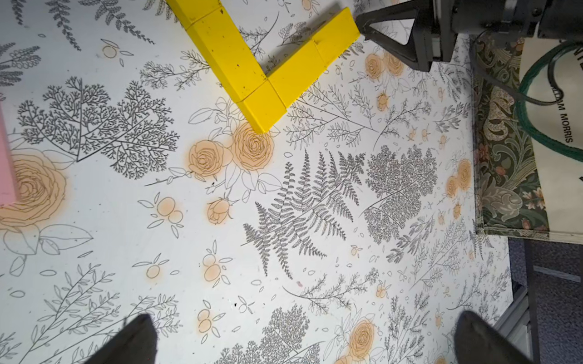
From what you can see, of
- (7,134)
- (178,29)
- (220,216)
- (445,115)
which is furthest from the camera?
(445,115)

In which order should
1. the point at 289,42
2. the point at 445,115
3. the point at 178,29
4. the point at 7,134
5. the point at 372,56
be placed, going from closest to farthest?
the point at 7,134, the point at 178,29, the point at 289,42, the point at 372,56, the point at 445,115

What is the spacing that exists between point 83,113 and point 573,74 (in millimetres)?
484

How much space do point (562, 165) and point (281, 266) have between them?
1.262ft

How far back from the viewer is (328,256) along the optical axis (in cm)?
31.2

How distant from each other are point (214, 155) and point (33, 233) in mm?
114

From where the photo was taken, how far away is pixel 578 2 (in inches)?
6.68

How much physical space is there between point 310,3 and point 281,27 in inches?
1.73

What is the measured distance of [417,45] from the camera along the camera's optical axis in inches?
9.66

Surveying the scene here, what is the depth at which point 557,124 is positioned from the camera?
0.37m

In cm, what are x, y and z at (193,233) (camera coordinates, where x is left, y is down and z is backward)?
(7.2, 3.5, -23.4)

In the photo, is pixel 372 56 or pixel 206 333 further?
pixel 372 56

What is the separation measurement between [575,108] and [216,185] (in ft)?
1.38

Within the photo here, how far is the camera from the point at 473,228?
0.49m

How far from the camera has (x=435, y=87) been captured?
1.333ft

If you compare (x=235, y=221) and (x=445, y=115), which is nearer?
(x=235, y=221)

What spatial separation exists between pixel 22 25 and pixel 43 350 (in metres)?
0.17

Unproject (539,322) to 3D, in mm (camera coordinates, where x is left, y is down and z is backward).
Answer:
(-506, 265, -633)

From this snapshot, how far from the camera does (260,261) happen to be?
0.880ft

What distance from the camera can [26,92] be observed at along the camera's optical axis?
0.17 meters

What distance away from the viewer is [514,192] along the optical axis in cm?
43.9

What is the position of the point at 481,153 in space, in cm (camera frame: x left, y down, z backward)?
(-29.8, -4.3, -46.7)

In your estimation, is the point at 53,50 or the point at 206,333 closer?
the point at 53,50
